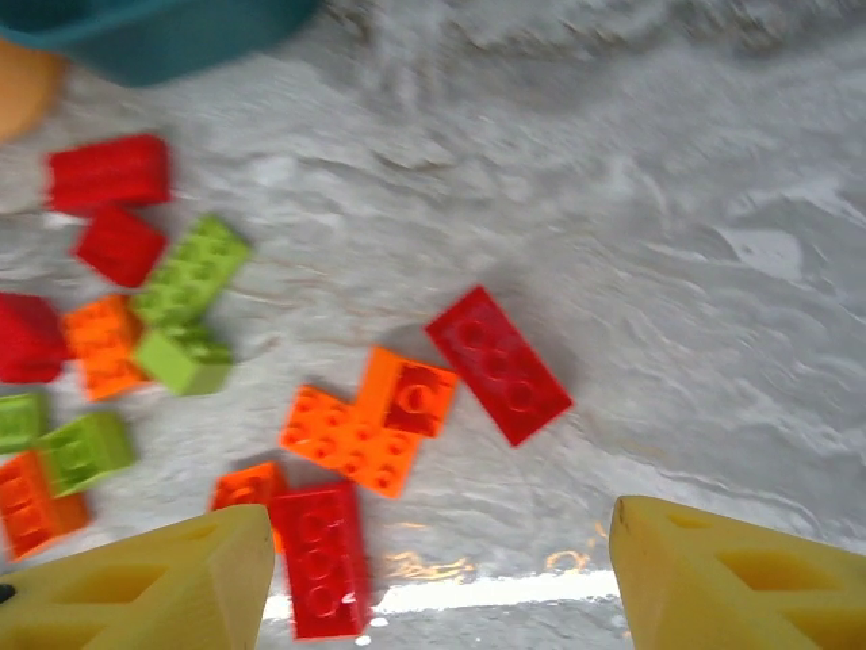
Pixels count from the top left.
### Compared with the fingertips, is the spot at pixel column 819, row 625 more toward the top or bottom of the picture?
The spot at pixel column 819, row 625 is closer to the bottom edge than the fingertips.

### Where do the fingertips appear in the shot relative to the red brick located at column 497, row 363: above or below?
In the shot, the fingertips are below the red brick located at column 497, row 363.

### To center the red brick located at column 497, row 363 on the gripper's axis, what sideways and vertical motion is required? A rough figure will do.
Shift 3 cm right and 4 cm down.

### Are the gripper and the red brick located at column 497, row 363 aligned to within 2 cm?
No

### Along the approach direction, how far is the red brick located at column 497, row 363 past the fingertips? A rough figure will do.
The red brick located at column 497, row 363 is 12 cm ahead.

